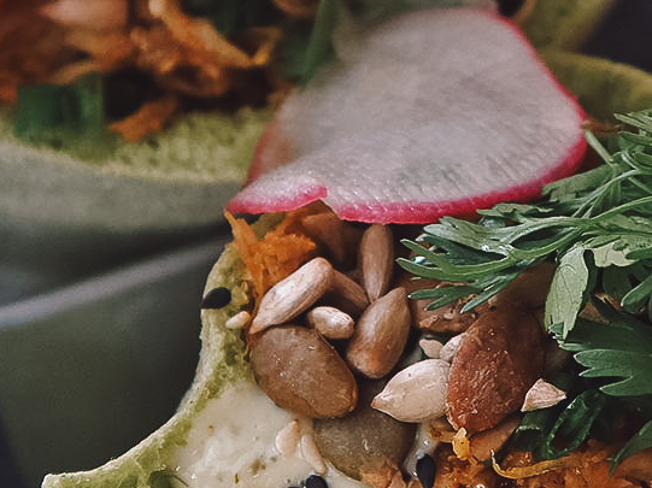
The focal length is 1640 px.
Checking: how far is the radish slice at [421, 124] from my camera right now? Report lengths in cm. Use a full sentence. The range from the camera to the radish slice at [421, 124] is 20.9 cm.
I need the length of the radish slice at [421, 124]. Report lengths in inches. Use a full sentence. Measured end to end, the radish slice at [421, 124] is approximately 1.6 in.
